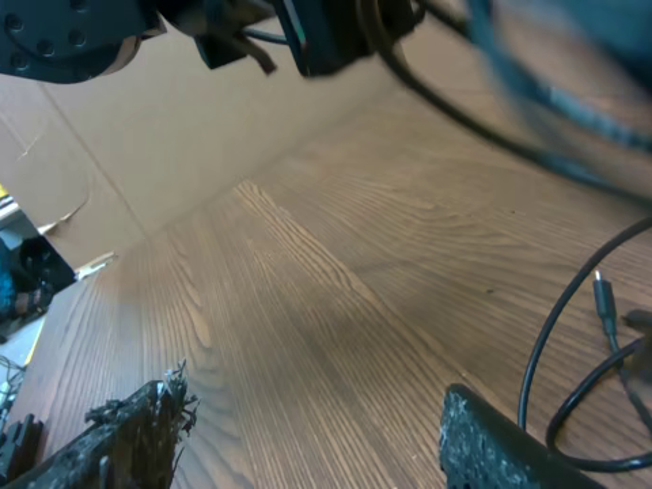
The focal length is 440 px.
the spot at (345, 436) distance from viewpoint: 0.302 m
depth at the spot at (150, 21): 0.188 m
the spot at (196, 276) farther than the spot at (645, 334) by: 0.340 m
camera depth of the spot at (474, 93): 0.724 m
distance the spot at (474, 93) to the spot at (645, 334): 0.547 m
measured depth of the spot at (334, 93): 0.921 m
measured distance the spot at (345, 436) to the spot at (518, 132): 0.430 m
